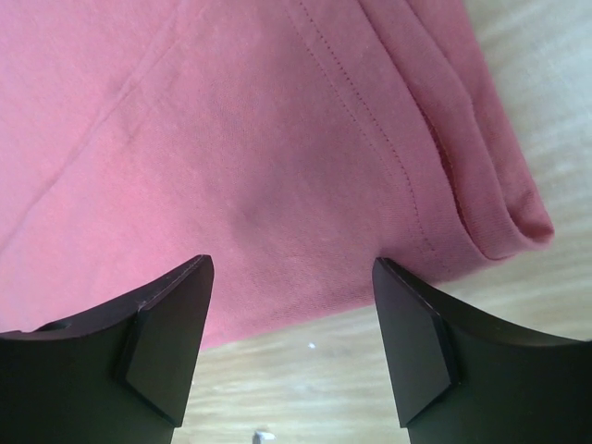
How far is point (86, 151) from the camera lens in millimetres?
191

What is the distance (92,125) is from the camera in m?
0.182

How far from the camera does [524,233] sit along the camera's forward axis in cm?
12.8

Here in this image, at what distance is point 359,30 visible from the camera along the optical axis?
120 millimetres

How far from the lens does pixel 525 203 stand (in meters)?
0.124

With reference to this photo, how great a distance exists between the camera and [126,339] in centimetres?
7.8

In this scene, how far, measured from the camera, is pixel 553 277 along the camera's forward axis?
131 mm

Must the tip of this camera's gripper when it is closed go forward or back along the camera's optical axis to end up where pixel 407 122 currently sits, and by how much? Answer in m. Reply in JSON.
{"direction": "back", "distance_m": 0.021}

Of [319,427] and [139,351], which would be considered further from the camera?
[319,427]

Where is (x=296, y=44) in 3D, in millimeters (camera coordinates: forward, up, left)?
(131, 64, 0)

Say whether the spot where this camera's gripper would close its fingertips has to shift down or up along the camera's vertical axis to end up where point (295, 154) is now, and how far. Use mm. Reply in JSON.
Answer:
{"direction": "up", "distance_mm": 46}

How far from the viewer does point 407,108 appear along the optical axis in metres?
0.126

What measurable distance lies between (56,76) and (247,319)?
0.157 m

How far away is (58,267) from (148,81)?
0.167 m

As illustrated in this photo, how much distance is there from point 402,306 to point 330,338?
0.273ft

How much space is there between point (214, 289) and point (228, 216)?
4.7 centimetres

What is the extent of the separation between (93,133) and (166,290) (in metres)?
0.123

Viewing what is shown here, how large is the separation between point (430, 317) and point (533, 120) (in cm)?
7.3

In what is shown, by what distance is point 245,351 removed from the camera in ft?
0.710

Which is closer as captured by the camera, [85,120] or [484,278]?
[484,278]

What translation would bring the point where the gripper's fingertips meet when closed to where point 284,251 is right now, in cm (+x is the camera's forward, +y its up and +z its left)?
(2.1, 0.4, 0.3)

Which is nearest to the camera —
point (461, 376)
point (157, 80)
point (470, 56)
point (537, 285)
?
point (461, 376)

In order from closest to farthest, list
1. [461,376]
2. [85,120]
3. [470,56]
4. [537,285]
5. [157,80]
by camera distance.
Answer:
[461,376] → [470,56] → [537,285] → [157,80] → [85,120]

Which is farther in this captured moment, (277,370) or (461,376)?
(277,370)

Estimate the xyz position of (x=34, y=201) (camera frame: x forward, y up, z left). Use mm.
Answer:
(229, 13, 168)

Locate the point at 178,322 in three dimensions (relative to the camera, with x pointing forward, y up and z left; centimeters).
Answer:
(11.1, -3.1, 3.6)

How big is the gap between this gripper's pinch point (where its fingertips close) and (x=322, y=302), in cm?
3.8
